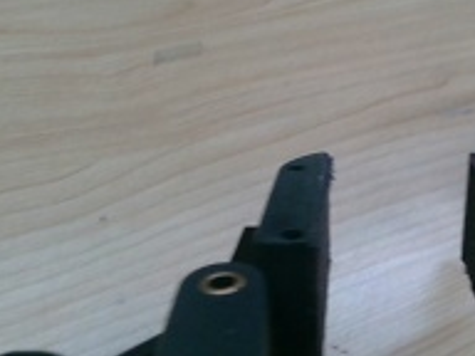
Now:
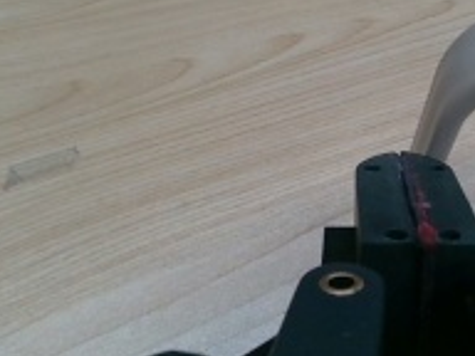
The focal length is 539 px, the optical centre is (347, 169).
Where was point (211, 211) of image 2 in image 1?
[306, 87]
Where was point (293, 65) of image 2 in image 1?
[351, 1]
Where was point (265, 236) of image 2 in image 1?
[347, 104]
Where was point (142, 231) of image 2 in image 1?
[260, 95]
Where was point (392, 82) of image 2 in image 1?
[426, 18]
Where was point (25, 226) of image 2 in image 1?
[177, 87]
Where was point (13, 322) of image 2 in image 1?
[183, 140]
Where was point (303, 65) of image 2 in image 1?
[358, 2]
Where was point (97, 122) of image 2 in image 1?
[212, 27]
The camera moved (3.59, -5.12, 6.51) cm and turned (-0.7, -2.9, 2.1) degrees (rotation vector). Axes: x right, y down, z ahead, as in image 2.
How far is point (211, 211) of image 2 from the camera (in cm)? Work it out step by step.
Same point in image 1: (306, 87)
Lens distortion: small
Without the rotation = (306, 87) rotated by (0.7, 2.9, -2.1) degrees = (330, 82)
Parallax in y = 82 - 211 = -129 px
Pixels from centre = 82 - 169 = -87 px
Depth = (focal length * move down - pixels from centre * move ahead) / parallax = (539 * (-5.12) - (-87) * 6.51) / (-129) = (-2759.68 - (-566.37)) / (-129) = -2193.31 / (-129) = 17.0 cm
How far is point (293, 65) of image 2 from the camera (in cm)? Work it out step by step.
Same point in image 1: (351, 1)
Lens distortion: small
Without the rotation = (351, 1) rotated by (0.7, 2.9, -2.1) degrees = (372, -7)
Parallax in x = 372 - 293 = 79 px
Pixels from centre = 372 - 347 = 25 px
Depth = (focal length * move right - pixels from centre * move ahead) / parallax = (539 * 3.59 - 25 * 6.51) / 79 = (1935.01 - 162.75) / 79 = 1772.26 / 79 = 22.4 cm
